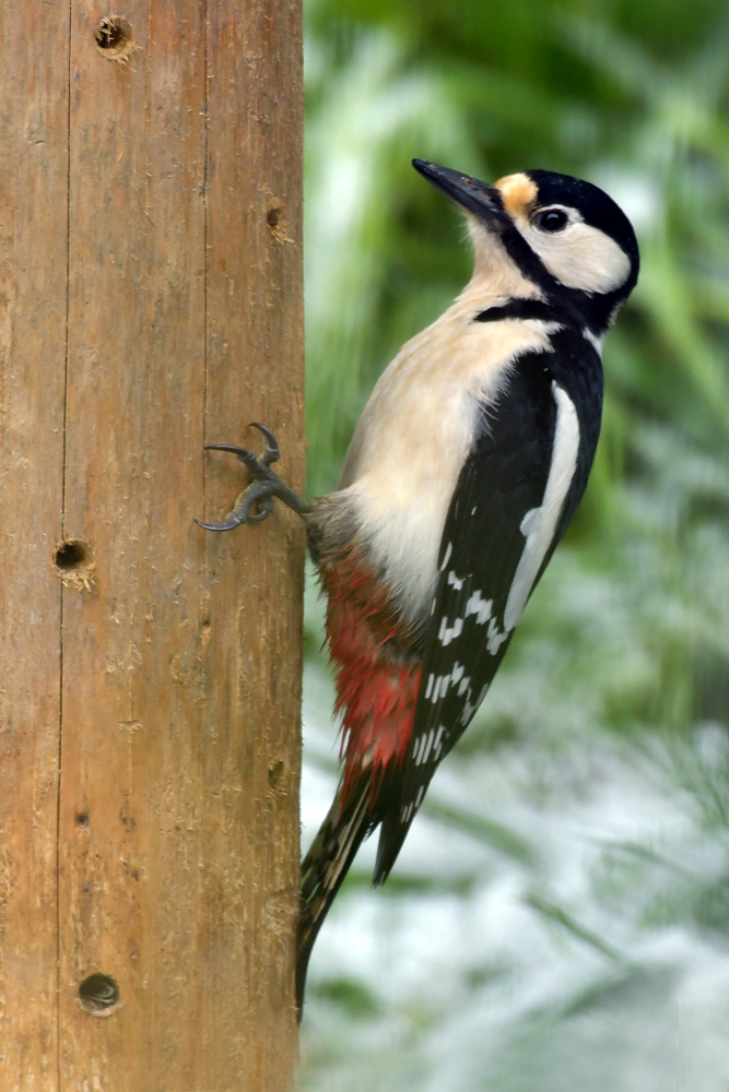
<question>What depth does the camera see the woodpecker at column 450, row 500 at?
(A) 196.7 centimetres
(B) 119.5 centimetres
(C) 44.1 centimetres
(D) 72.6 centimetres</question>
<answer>(C) 44.1 centimetres</answer>
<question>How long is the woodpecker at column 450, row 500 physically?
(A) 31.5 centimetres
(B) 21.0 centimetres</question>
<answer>(B) 21.0 centimetres</answer>
